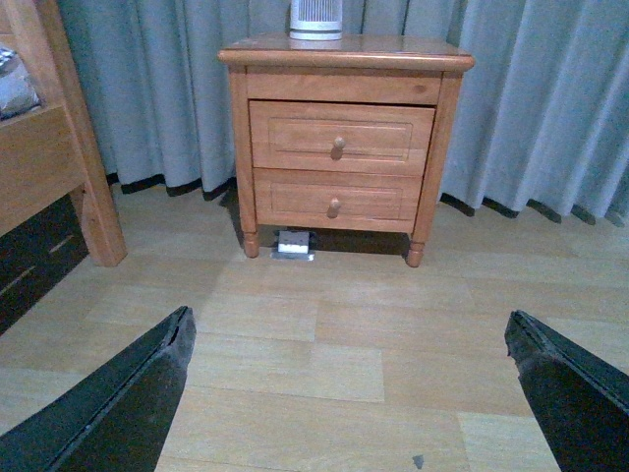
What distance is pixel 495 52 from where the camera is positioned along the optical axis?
0.94 meters

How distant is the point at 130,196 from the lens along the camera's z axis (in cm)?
132.4

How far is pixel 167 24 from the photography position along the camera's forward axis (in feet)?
3.11

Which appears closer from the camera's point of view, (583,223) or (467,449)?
(467,449)

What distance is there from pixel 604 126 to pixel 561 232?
30.6 cm

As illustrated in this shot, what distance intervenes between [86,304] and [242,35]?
0.71 metres

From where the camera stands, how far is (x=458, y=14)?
2.862 ft

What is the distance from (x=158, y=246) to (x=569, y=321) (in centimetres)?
100.4

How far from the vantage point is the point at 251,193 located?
0.89 m

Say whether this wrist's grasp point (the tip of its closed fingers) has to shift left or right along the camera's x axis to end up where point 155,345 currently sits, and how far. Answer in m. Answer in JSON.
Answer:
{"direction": "left", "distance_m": 0.042}

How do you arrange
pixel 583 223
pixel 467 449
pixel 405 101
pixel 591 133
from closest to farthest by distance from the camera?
pixel 467 449 < pixel 405 101 < pixel 591 133 < pixel 583 223

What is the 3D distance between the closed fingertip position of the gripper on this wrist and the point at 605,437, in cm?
5.6

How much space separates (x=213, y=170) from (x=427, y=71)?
64.2cm

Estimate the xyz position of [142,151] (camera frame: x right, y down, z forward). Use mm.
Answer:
(-502, -262, 1138)

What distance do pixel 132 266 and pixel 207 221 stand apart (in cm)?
27.3

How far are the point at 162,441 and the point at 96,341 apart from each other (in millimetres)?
788

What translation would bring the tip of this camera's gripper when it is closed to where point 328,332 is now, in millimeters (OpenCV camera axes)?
(20, 162, 690)

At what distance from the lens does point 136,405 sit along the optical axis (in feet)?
0.24

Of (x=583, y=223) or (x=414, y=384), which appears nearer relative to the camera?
(x=414, y=384)

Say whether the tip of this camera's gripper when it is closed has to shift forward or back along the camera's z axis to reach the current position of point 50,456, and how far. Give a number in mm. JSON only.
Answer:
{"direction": "back", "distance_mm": 45}

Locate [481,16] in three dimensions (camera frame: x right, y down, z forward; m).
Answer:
(0.390, -0.526, 0.907)

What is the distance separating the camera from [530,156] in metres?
1.04

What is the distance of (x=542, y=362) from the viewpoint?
87 mm

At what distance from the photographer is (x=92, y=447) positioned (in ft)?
0.21

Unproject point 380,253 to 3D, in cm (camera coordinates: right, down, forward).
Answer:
(17.7, 3.1, 104.6)

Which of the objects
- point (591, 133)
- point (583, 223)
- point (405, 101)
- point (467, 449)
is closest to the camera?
point (467, 449)

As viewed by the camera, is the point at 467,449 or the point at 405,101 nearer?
the point at 467,449
